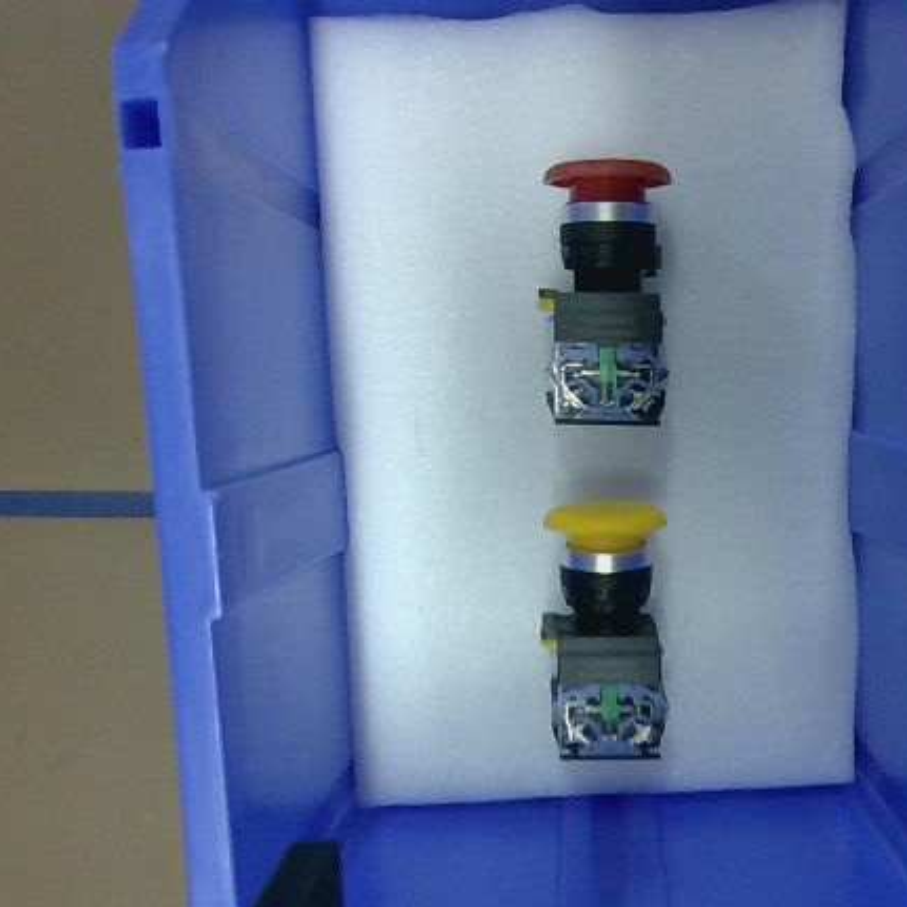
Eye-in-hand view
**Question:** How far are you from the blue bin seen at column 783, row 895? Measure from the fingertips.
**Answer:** 12.7 centimeters

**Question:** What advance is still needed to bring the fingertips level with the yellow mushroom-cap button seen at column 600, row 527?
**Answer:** 11.9 centimeters

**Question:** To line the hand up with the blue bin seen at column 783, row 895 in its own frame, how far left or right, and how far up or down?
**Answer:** right 4.5 centimeters, down 6.1 centimeters

